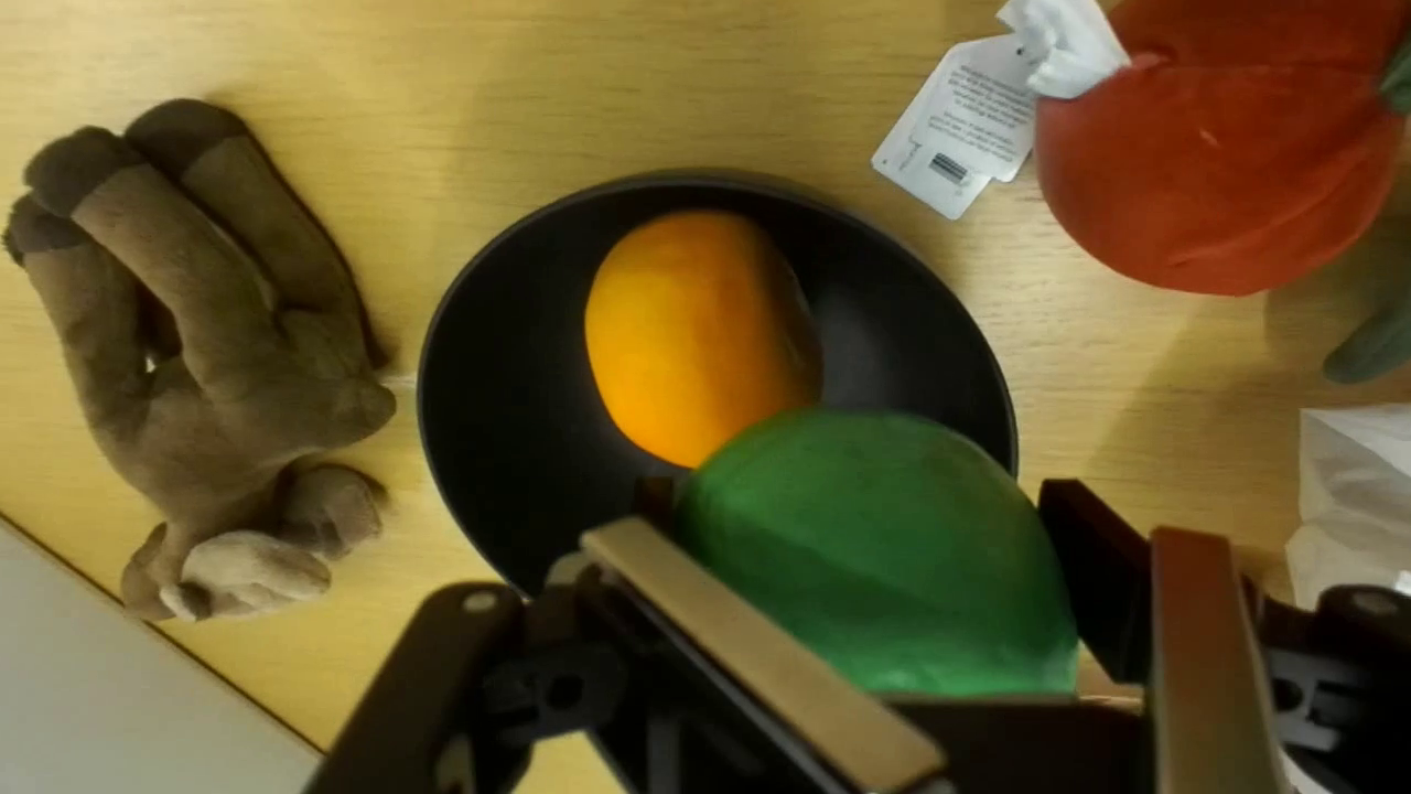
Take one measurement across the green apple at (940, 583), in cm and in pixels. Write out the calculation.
Actual size ~ 6.6 cm
Opposite edges: (748, 433), (1075, 689)
Apparent size = sqrt((1075 - 748)**2 + (689 - 433)**2) = 415 px
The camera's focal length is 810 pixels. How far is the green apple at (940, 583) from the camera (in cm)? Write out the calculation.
Distance = focal length * actual size / apparent size = 810 * 6.6 / 415 = 12.9 cm
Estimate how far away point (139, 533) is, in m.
0.40
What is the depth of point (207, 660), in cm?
44.1
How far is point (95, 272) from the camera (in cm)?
27.0
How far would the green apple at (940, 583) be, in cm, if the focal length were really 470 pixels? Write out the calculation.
Distance = focal length * actual size / apparent size = 470 * 6.6 / 415 = 7.5 cm
